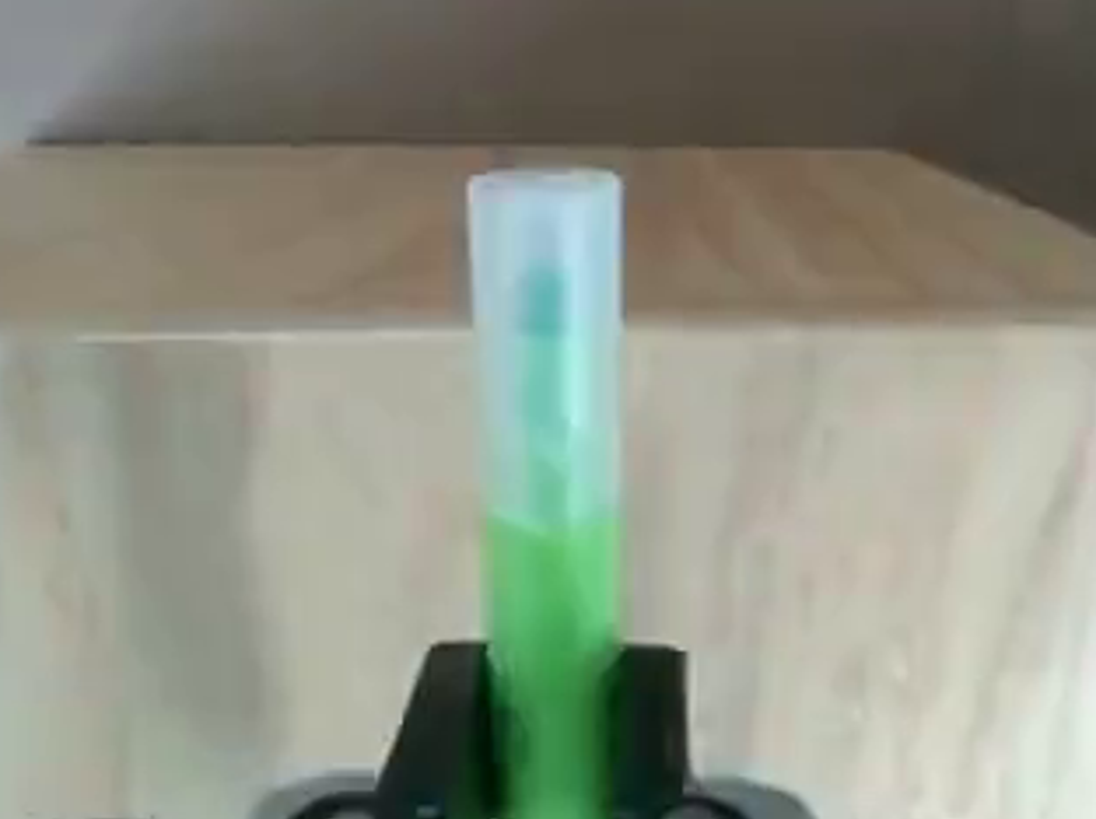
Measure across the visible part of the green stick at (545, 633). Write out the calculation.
Real size ≈ 1.4 cm
Opposite edges: (484, 633), (618, 633)
Size in pixels = 618 − 484 = 134 px
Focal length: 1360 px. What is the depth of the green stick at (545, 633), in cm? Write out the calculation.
Distance = focal length × real size ÷ size in pixels = 1360 × 1.4 ÷ 134 = 14.2 cm
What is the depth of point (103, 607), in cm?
20.0
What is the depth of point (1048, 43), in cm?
41.3
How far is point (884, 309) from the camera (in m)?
0.20
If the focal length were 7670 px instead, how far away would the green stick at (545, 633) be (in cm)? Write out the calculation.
Distance = focal length × real size ÷ size in pixels = 7670 × 1.4 ÷ 134 = 80.1 cm
